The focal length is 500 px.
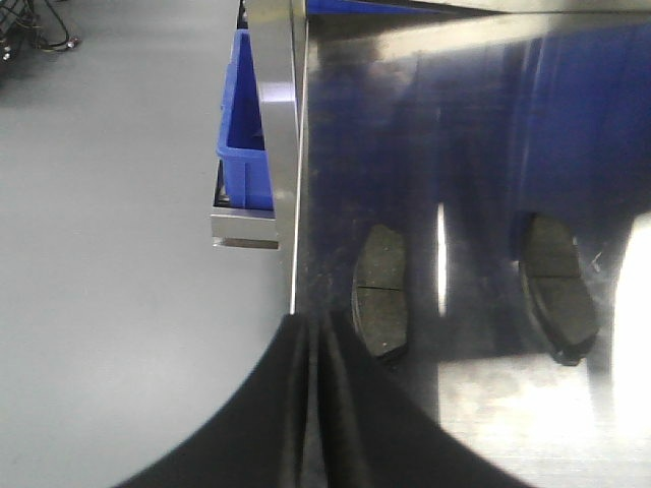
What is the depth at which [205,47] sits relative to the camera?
5.944ft

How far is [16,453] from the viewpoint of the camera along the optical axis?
1047 mm

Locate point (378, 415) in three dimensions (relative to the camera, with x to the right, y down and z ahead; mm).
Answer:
(9, 29, 75)

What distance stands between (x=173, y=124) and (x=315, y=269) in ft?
4.427

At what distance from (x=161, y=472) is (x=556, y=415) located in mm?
284

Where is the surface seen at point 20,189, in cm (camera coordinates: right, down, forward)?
(-83.1, -8.8, 143.6)

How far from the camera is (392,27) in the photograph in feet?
1.732

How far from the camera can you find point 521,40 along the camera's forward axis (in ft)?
1.685

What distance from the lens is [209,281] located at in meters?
1.266

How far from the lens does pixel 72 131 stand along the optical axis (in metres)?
1.562

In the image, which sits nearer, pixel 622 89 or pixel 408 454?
pixel 408 454

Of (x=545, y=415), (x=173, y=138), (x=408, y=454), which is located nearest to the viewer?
(x=408, y=454)

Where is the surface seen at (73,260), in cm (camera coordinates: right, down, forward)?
(-61.3, 10.2, 129.0)

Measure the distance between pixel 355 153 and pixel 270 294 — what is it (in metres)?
0.862

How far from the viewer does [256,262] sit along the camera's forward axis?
4.234ft

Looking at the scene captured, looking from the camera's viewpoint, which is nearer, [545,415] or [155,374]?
[545,415]

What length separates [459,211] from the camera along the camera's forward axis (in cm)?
38.0

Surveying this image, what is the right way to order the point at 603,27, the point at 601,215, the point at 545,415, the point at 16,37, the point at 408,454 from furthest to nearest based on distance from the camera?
the point at 16,37 → the point at 603,27 → the point at 601,215 → the point at 545,415 → the point at 408,454

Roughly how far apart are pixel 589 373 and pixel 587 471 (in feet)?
0.187

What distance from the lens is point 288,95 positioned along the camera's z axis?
0.616m

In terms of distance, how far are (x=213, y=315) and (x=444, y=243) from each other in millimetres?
940

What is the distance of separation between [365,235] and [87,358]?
1.030 m

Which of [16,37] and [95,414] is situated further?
[16,37]
